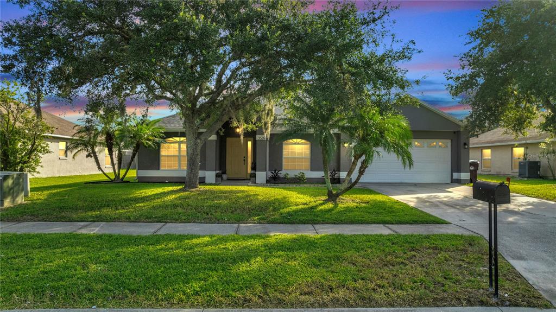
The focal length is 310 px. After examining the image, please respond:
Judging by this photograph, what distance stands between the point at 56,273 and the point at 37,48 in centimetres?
648

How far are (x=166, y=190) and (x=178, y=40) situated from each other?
530cm

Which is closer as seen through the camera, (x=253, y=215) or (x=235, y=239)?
(x=235, y=239)

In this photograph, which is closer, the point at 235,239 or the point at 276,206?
the point at 235,239

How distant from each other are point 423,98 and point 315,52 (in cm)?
1007

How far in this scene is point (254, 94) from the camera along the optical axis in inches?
366

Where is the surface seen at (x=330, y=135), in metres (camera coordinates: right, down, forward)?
(1.53, -0.60, 8.90)

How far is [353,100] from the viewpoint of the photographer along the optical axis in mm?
8281

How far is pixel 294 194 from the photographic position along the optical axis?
10.2 meters

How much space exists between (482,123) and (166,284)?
13.9 metres

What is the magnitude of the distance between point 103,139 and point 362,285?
50.6ft

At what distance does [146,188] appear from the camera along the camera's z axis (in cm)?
1164

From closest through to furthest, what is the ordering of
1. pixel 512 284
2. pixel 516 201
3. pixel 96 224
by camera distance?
pixel 512 284 → pixel 96 224 → pixel 516 201

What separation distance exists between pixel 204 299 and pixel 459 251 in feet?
13.3

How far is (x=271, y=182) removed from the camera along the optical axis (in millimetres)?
14734

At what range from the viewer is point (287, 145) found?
601 inches

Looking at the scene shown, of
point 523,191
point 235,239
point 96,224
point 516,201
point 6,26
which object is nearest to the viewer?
point 235,239

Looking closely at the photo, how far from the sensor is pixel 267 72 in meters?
8.38

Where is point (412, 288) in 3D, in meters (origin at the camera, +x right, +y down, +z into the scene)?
(1.56, 1.55, 3.57)

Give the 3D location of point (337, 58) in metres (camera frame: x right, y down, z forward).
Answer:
(1.57, -2.59, 8.13)

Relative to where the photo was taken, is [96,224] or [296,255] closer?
[296,255]

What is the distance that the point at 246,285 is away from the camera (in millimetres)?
3547

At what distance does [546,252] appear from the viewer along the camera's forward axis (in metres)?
5.02
